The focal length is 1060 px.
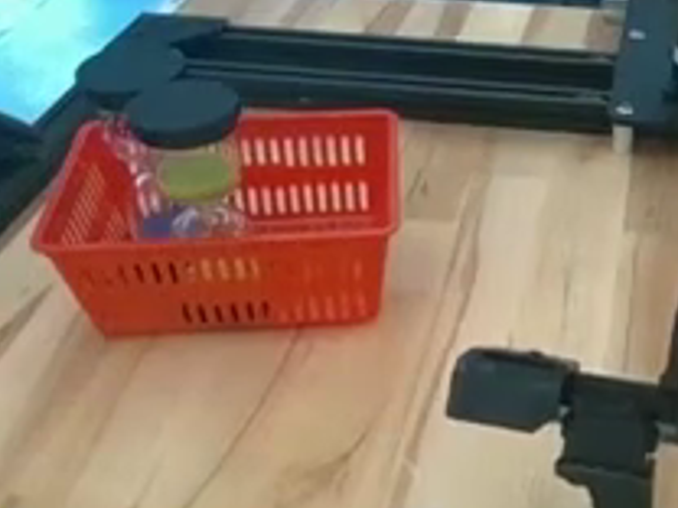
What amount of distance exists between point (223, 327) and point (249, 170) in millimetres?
100

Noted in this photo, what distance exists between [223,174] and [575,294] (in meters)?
0.170

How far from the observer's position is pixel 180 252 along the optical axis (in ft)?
1.533

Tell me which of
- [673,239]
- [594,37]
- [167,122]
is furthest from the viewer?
[594,37]

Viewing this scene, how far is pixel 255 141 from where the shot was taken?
557 millimetres

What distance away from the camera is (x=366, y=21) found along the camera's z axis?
77.8cm

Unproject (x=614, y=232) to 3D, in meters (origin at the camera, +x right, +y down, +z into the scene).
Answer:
(0.143, -0.012, 0.537)

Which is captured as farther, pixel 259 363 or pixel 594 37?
pixel 594 37

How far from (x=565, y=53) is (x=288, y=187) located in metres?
0.224

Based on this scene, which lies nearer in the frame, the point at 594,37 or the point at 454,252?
the point at 454,252

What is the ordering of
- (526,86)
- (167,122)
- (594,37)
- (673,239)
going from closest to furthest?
(167,122), (673,239), (526,86), (594,37)

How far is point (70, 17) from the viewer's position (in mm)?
3127

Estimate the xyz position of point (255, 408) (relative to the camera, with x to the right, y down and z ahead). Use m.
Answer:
(-0.033, 0.066, 0.455)

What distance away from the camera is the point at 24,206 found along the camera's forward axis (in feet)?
1.967

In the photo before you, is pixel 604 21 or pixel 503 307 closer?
pixel 503 307

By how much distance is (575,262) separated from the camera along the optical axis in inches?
20.42

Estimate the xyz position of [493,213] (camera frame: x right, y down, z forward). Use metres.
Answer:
(0.083, -0.022, 0.563)

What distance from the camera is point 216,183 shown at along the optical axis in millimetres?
476

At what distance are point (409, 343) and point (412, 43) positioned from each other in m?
0.291

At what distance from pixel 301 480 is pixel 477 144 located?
0.274m

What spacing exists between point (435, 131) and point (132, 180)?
189mm

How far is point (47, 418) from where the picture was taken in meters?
0.463

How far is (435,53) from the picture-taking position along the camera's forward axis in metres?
0.691
